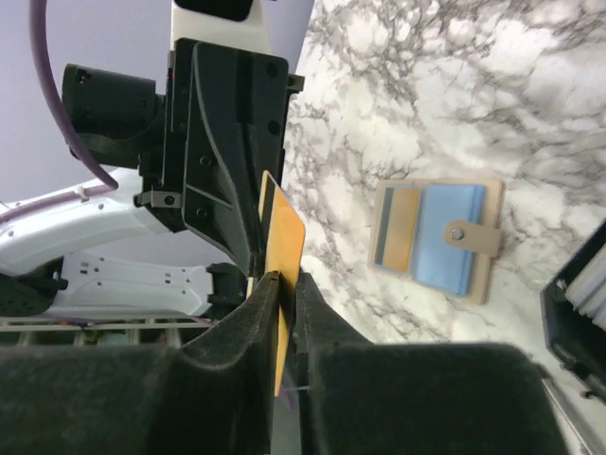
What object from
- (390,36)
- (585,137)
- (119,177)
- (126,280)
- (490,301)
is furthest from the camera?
(126,280)

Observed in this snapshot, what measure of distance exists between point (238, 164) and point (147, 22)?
0.60 meters

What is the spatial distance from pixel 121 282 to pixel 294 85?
0.38 meters

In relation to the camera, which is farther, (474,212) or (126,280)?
(126,280)

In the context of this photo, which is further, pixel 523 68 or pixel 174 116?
pixel 523 68

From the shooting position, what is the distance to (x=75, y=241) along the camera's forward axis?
36.4 centimetres

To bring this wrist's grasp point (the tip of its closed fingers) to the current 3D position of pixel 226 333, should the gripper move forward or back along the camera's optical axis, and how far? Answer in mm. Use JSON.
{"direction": "back", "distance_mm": 65}

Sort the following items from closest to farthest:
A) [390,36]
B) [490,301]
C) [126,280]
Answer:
[490,301], [390,36], [126,280]

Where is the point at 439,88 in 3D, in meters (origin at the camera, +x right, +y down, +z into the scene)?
(0.134, -0.141, 0.368)

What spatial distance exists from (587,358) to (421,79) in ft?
1.02

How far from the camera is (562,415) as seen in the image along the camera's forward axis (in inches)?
9.63

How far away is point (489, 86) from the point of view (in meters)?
0.32

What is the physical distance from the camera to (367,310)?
1.461 feet

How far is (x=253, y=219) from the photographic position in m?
0.17

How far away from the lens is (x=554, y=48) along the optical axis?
27.0cm

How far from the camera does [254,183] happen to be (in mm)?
180

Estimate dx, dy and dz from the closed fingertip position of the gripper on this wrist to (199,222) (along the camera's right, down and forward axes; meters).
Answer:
(-0.056, -0.024, 0.066)

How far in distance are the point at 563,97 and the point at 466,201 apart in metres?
0.10

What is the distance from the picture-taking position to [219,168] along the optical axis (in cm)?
20.5

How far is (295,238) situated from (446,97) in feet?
0.99

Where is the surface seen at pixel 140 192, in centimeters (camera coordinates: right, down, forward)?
(-14.6, -3.3, 32.6)

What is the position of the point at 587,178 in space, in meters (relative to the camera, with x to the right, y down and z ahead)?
(0.188, -0.034, 0.245)

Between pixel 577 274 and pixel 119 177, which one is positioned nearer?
pixel 577 274

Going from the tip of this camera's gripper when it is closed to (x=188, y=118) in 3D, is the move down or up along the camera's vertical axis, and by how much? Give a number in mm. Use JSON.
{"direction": "up", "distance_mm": 80}

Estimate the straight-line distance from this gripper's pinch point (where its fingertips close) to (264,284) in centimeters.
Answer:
2.5

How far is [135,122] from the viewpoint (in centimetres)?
25.5

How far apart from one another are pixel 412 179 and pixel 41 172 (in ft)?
2.14
